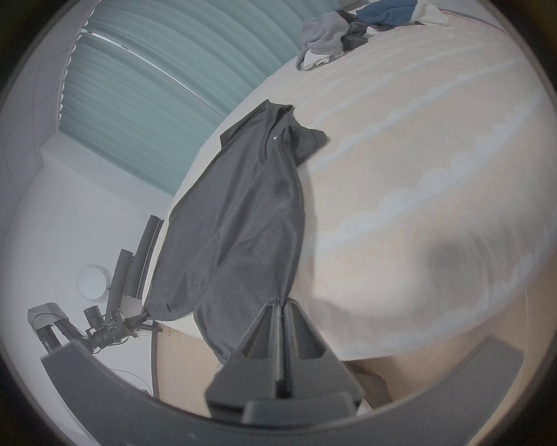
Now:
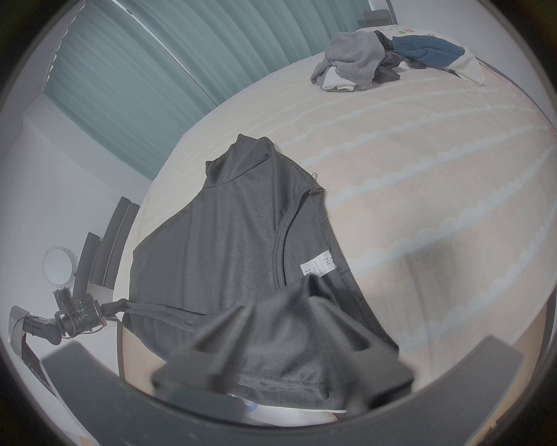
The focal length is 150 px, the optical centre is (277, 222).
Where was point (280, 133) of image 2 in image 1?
hidden
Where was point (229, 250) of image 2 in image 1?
[232, 194]
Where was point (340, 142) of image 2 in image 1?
[317, 94]
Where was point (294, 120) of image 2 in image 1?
[284, 97]
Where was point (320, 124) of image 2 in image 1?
[303, 91]
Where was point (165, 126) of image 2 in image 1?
[181, 144]
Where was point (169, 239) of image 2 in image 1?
[188, 215]
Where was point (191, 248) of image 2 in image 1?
[203, 211]
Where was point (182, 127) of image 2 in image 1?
[197, 143]
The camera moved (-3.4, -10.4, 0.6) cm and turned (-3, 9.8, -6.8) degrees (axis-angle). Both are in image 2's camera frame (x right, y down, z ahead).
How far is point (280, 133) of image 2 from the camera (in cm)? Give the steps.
Same point in image 1: hidden, so can't triangulate
Estimated depth ≈ 28.3 cm
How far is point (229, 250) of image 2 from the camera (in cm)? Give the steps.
Same point in image 1: (232, 194)
Lens distortion: small
With the camera's turn undone = (232, 194) rotated by (3, -9.8, 6.8) degrees = (206, 176)
Shift in y = 176 − 250 = -74 px
Pixels from centre = 176 − 222 = -46 px
Depth = (focal length × move down − pixels from centre × move ahead) ÷ shift = (150 × (-10.4) − (-46) × 0.6) ÷ (-74) = (-1560 − (-27.6)) ÷ (-74) = -1532.4 ÷ (-74) = 20.7 cm
